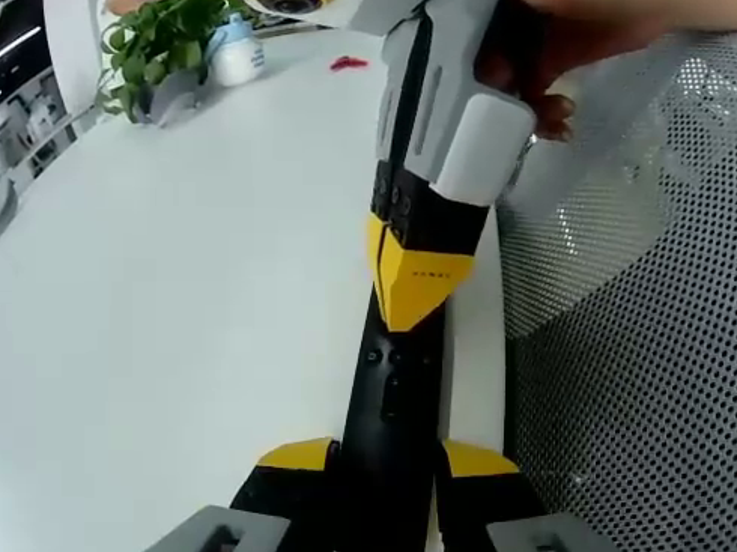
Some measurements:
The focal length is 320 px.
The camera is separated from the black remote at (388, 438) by 0.10 m.
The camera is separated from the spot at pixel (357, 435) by 0.11 m.
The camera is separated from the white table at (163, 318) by 0.17 m.
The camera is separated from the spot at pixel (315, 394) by 0.14 m.
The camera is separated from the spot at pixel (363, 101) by 0.37 m.
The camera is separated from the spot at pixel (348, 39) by 0.79 m.
